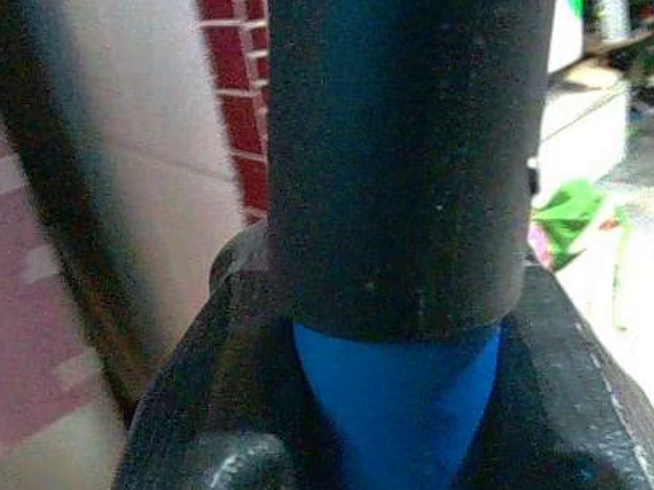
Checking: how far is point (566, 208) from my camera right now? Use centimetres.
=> Approx. 99.9 cm
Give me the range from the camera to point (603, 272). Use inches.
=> Approx. 40.6 in
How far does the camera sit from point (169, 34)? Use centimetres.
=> Approx. 51.2 cm
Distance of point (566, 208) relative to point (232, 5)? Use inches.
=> Approx. 28.4 in
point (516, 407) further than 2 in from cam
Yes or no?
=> Yes
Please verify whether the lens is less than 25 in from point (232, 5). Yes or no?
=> Yes
